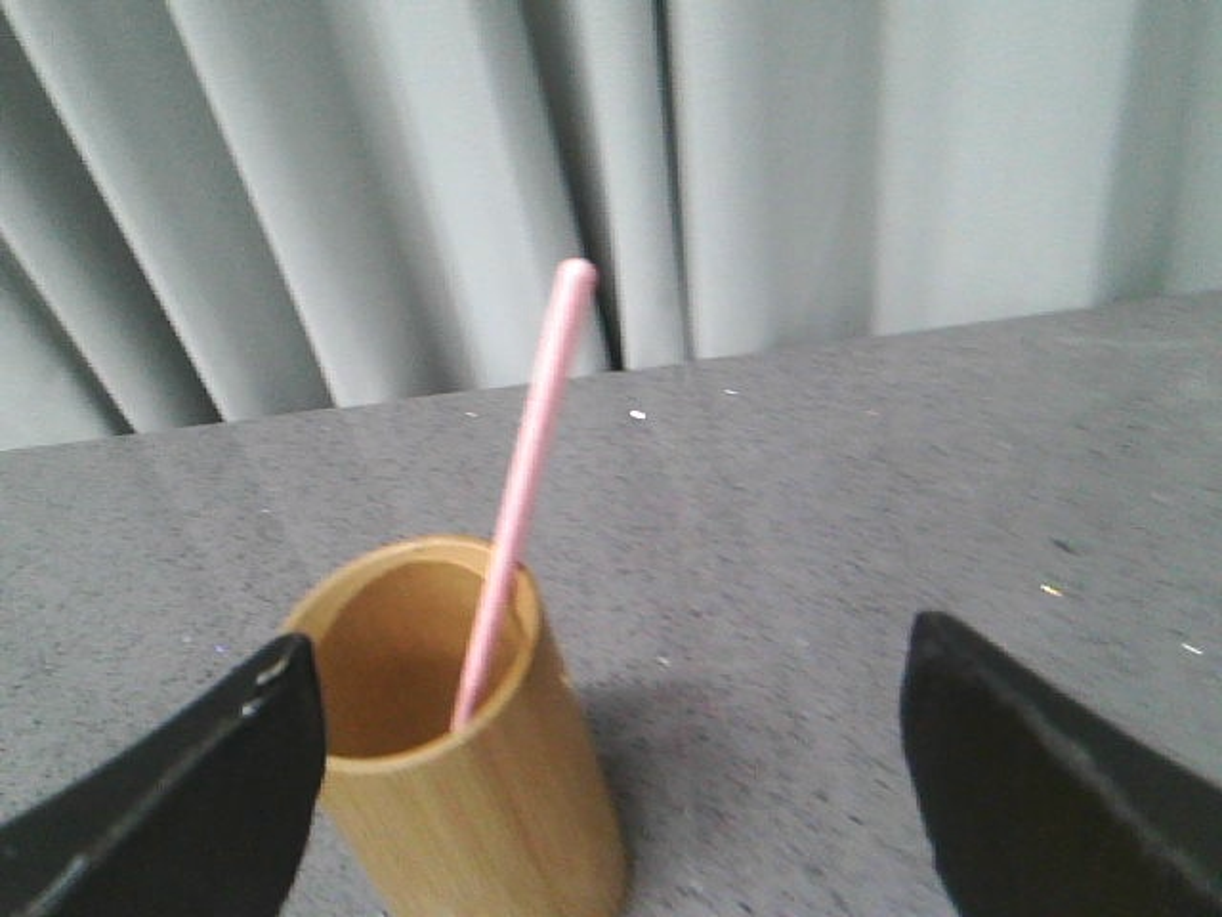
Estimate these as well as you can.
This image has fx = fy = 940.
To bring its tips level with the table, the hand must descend 0.221 m.
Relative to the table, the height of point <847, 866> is 0.000 m.
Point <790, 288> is 0.033 m above the table.
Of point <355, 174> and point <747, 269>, point <747, 269> is lower.
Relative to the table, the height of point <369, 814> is 0.113 m.
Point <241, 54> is 0.223 m above the table.
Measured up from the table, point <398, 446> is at 0.000 m.
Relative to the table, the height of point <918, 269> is 0.022 m.
